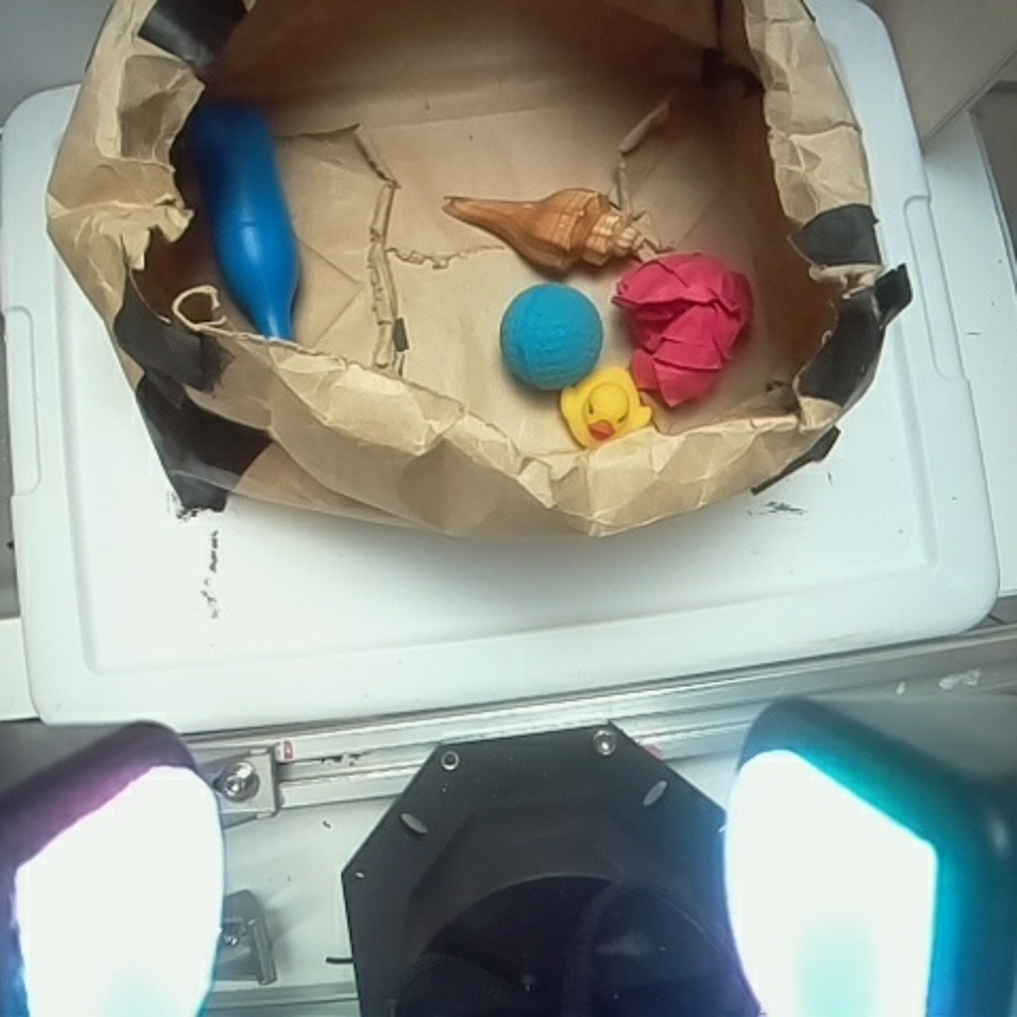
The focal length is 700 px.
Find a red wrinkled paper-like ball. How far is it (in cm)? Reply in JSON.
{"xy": [683, 318], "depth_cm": 26.4}
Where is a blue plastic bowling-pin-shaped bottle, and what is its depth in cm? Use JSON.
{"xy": [248, 212], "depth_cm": 28.3}
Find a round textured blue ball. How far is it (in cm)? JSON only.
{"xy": [554, 335], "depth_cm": 27.1}
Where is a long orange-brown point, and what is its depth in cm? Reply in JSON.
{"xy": [558, 225], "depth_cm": 28.3}
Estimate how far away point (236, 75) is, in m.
0.288
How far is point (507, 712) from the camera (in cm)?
30.7
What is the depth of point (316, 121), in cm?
30.4
